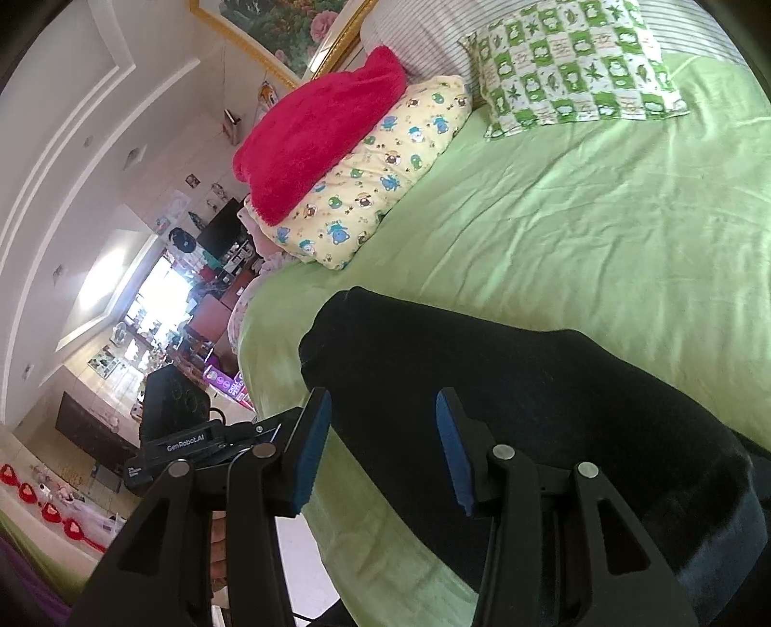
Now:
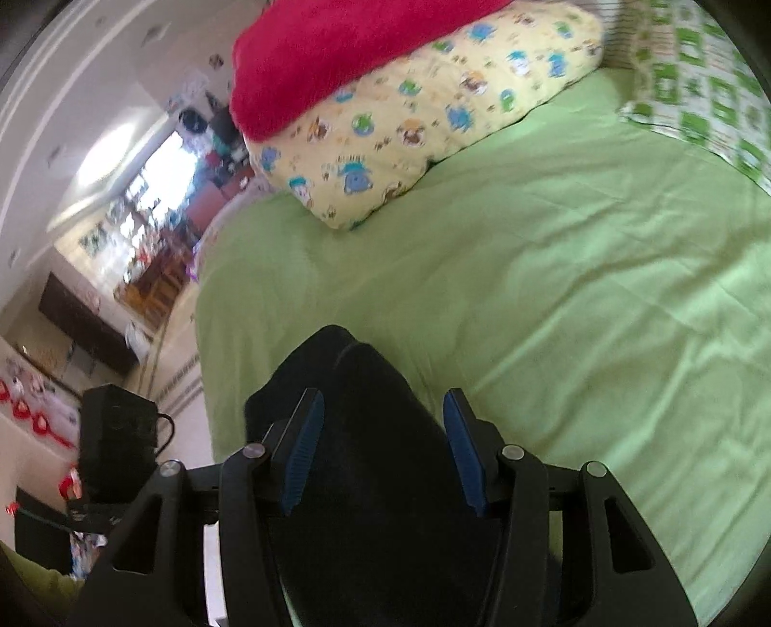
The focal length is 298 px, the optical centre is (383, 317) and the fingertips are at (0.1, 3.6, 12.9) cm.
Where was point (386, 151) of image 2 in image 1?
[352, 214]
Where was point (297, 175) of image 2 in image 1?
[303, 239]
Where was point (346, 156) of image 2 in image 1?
[329, 222]
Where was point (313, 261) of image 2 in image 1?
[325, 288]
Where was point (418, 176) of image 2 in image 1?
[375, 226]
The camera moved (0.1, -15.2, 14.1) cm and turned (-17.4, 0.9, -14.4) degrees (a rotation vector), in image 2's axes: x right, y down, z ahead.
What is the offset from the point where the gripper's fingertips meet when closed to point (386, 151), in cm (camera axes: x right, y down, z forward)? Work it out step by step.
Same point in image 1: (352, 214)
Lens distortion: too large to triangulate
Estimated depth ≈ 26.4 cm
Right of the camera ≈ 0.3 cm
Down from the camera ≈ -16.6 cm
From the fingertips = (right, down, depth) - fingertips = (0.3, -16.6, 26.4) - (0.1, 3.6, 12.9) = (0.2, -20.2, 13.5) cm
If I closed now, would that point be between the fingertips? no
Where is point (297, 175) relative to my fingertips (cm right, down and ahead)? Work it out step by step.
Same point in image 1: (303, 239)
Lens distortion: too large to triangulate
Estimated depth ≈ 27.0 cm
Right of the camera ≈ -8.8 cm
Down from the camera ≈ -14.5 cm
From the fingertips = (right, down, depth) - fingertips = (-8.8, -14.5, 27.0) - (0.1, 3.6, 12.9) = (-8.9, -18.1, 14.1) cm
If I closed now, would that point be between the fingertips? no
